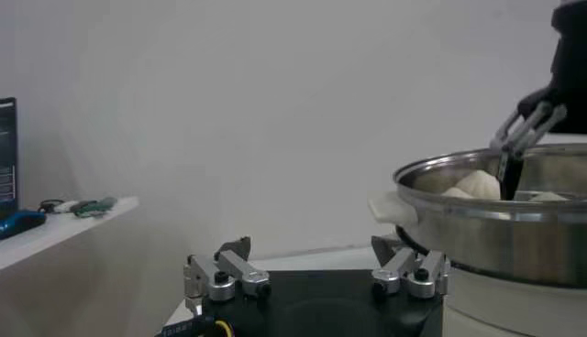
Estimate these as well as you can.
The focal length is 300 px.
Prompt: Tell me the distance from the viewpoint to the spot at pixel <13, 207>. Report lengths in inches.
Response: About 25.3 in.

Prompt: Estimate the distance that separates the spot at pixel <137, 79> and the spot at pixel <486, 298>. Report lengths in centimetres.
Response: About 75.3 cm.

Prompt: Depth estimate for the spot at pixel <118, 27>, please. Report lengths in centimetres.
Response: About 66.6 cm.

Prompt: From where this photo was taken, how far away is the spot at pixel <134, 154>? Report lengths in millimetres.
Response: About 718 mm.

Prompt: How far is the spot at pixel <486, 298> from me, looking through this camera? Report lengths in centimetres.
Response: About 27.7 cm.

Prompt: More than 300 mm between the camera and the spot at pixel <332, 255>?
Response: Yes.

